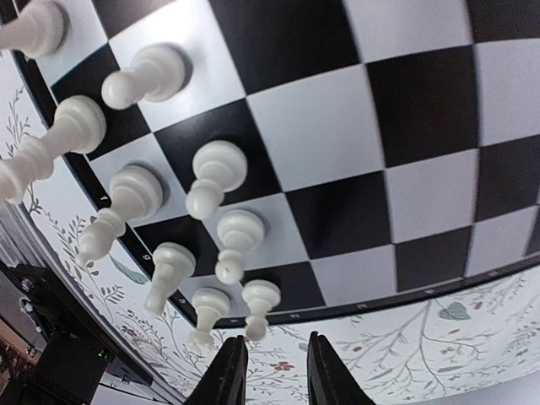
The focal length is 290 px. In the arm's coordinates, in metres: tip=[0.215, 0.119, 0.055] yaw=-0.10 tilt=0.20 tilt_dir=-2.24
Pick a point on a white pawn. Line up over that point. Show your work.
White pawn: pixel (220, 164)
Going straight down, the gripper lands at: (280, 297)
Gap right in the image ≈ -0.016 m
Gap up in the image ≈ 0.061 m
Image right, in the arm's axes = (cos(yaw), sin(yaw)) = (cos(-0.10), sin(-0.10)) = (0.995, -0.100)
Image up, in the arm's axes = (-sin(yaw), cos(yaw)) = (0.100, 0.995)
Move = gap right × image right + gap up × image up = -0.016 × (0.995, -0.100) + 0.061 × (0.100, 0.995) = (-0.010, 0.062) m
Goal = tip + move = (0.215, 0.119) + (-0.010, 0.062) = (0.205, 0.181) m
Distance to move = √((-0.010)² + 0.062²) = 0.063 m
Lined up before the move (within 0.02 m)? 0.063 ≥ 0.02, so no
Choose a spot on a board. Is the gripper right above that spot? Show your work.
Board: pixel (383, 120)
Going straight down, the gripper lands at: (280, 297)
Gap right in the image ≈ 0.028 m
Gap up in the image ≈ 0.072 m
Image right, in the arm's axes = (cos(yaw), sin(yaw)) = (cos(-0.10), sin(-0.10)) = (0.995, -0.100)
Image up, in the arm's axes = (-sin(yaw), cos(yaw)) = (0.100, 0.995)
Move = gap right × image right + gap up × image up = 0.028 × (0.995, -0.100) + 0.072 × (0.100, 0.995) = (0.035, 0.069) m
Goal = tip + move = (0.215, 0.119) + (0.035, 0.069) = (0.250, 0.188) m
Distance to move = √(0.035² + 0.069²) = 0.077 m
Lined up (within 0.02 m)? 0.077 ≥ 0.02, so no
